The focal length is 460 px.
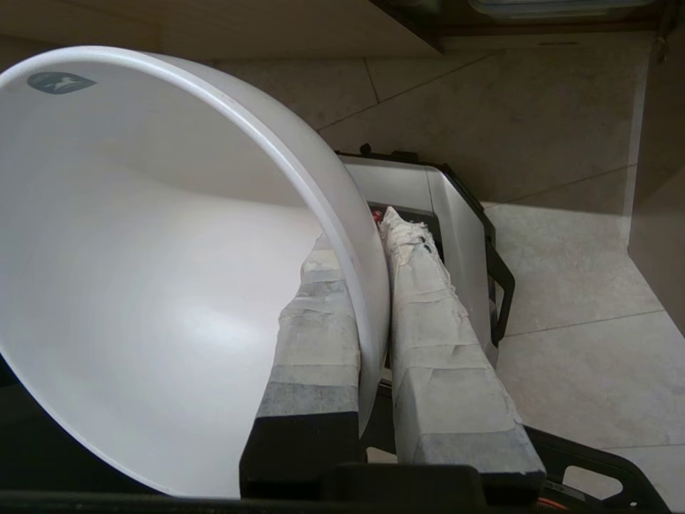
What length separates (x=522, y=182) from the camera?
43.47 inches

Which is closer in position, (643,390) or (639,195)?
(639,195)

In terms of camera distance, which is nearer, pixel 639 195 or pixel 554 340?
pixel 639 195

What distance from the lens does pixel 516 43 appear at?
37.20 inches

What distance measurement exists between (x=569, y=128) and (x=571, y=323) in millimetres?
471

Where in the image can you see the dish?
[144, 272]

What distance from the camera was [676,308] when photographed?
654mm

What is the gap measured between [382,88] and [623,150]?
57.2 cm

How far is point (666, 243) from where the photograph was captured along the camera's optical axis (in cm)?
71.9

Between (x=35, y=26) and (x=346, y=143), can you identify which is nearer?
(x=35, y=26)

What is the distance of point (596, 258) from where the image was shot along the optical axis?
3.559 feet

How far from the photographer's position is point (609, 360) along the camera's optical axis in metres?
1.133

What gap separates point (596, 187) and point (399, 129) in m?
0.483

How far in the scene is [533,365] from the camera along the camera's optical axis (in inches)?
47.56

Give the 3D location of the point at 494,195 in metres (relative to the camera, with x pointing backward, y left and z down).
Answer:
(-1.136, -0.373, -0.152)

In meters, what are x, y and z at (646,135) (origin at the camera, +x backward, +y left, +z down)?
(-0.896, -0.590, -0.236)

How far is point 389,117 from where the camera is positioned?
1.186m

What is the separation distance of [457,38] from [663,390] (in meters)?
0.954
